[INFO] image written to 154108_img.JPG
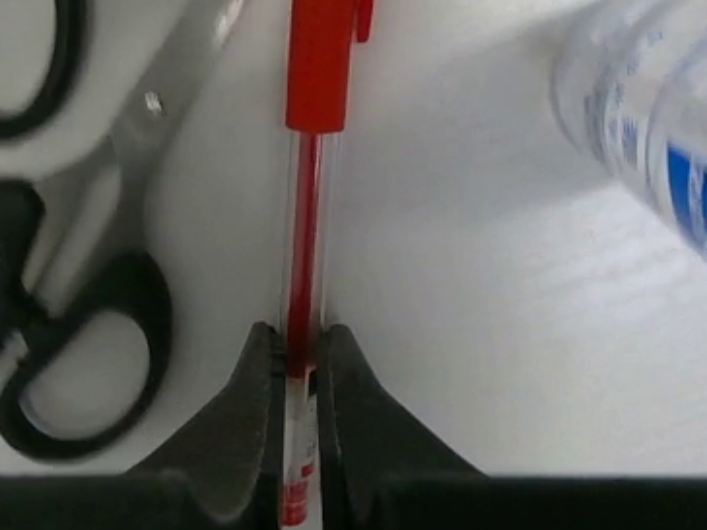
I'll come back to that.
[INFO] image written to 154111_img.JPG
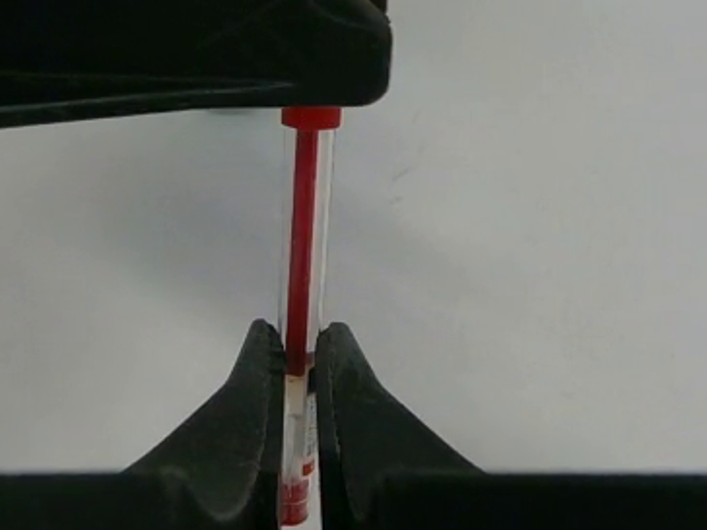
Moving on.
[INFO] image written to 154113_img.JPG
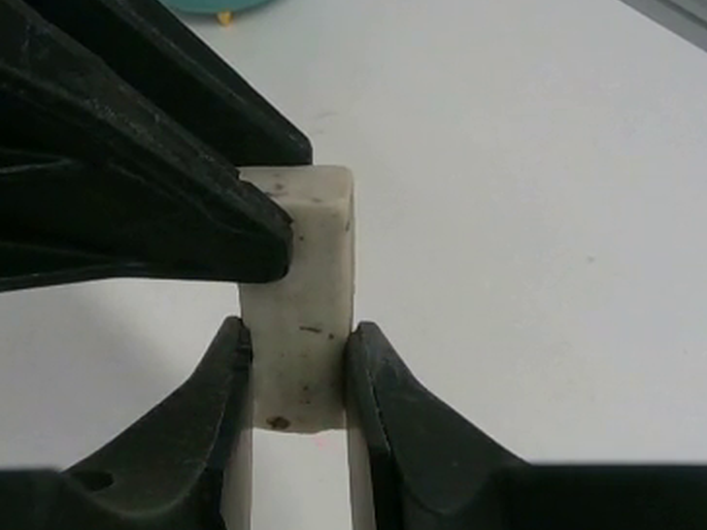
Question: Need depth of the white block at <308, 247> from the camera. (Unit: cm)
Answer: About 13.0 cm.

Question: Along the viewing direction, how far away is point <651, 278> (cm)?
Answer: About 42.6 cm.

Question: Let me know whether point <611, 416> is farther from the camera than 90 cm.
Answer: No.

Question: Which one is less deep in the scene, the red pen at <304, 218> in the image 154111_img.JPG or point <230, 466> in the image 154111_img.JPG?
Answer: Point <230, 466> in the image 154111_img.JPG.

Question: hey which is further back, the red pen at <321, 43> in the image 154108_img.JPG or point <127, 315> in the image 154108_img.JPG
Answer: Point <127, 315> in the image 154108_img.JPG.

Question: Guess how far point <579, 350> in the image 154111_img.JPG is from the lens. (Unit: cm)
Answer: About 37.1 cm.

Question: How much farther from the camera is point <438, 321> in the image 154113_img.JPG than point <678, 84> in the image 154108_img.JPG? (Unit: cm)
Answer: 32.6 cm.

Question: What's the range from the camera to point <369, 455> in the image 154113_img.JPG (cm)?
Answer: About 8.6 cm.

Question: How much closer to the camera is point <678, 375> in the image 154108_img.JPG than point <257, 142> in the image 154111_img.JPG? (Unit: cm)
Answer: 33.3 cm.

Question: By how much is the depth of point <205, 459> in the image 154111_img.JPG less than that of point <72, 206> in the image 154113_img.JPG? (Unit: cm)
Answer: 3.1 cm.

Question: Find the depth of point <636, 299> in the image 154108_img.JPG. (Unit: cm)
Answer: About 14.9 cm.

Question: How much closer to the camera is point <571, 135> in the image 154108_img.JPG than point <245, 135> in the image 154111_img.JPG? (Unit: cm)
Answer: 36.6 cm.

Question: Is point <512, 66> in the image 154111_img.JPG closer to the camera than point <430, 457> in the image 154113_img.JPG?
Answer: No.

